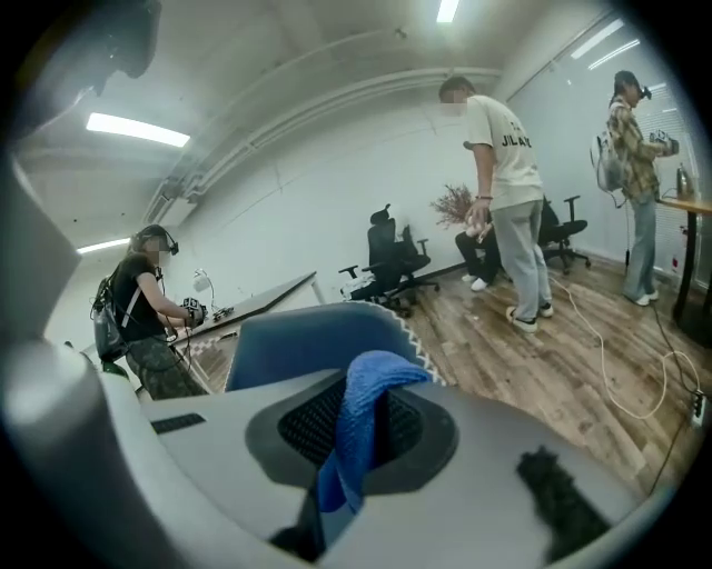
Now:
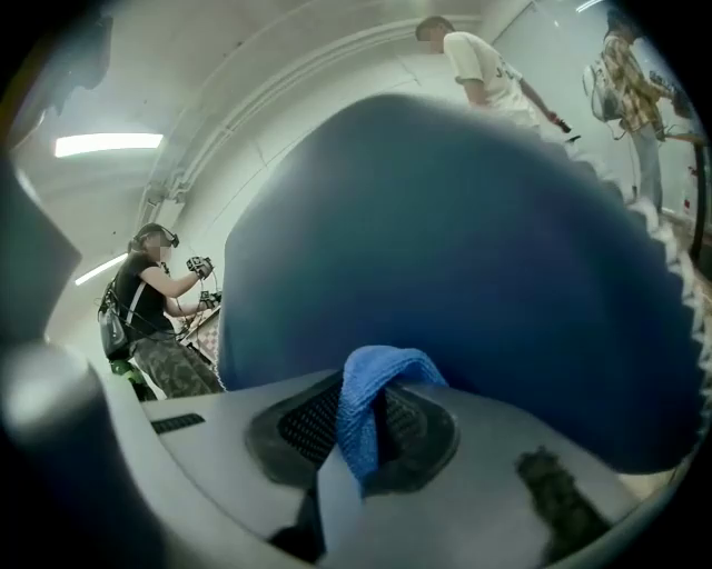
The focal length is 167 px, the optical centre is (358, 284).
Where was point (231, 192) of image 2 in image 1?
[244, 206]
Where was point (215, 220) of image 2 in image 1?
[222, 228]
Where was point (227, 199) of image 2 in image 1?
[238, 211]
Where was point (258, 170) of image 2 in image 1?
[273, 191]
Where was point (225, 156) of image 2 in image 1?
[244, 169]
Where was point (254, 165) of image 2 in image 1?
[270, 185]
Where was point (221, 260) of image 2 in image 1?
[221, 268]
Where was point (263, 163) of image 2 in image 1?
[278, 185]
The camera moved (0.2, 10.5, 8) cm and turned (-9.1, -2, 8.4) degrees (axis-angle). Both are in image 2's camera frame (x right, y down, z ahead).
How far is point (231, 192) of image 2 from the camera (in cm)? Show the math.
Match in image 1: (244, 206)
Lens distortion: too large to triangulate
Depth by eye ≈ 228.7 cm
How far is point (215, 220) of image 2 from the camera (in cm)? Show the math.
Match in image 1: (222, 228)
Lens distortion: too large to triangulate
Depth by eye ≈ 252.1 cm
